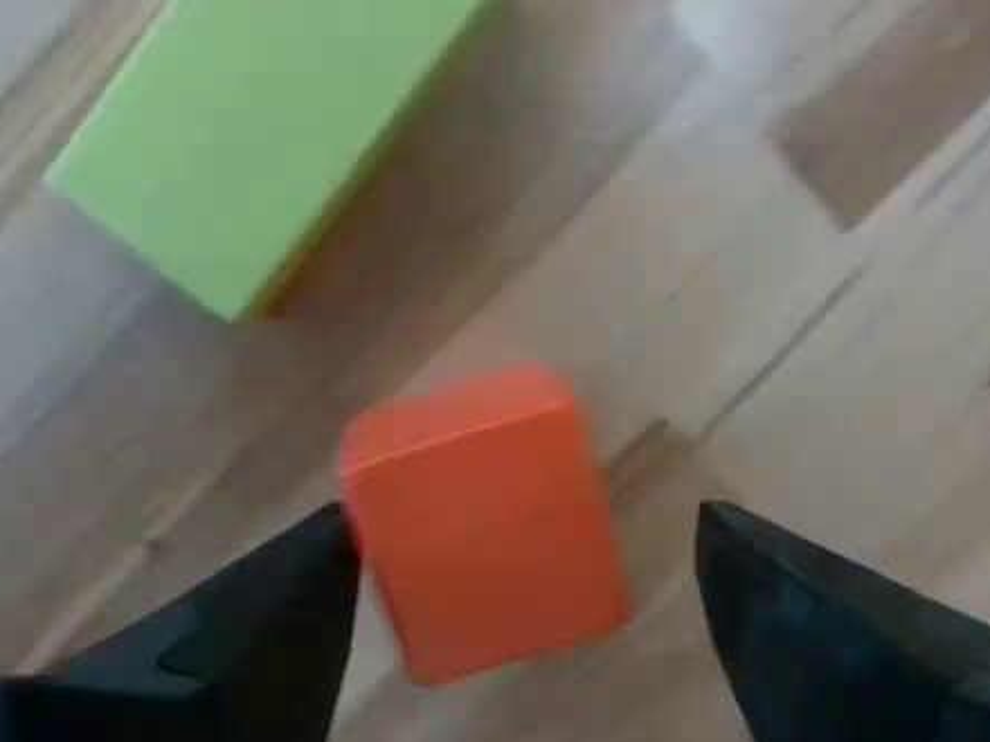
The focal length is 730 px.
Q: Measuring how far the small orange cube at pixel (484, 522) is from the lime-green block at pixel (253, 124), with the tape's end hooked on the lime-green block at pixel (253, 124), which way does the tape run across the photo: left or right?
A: right
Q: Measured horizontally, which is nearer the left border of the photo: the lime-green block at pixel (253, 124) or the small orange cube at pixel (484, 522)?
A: the lime-green block
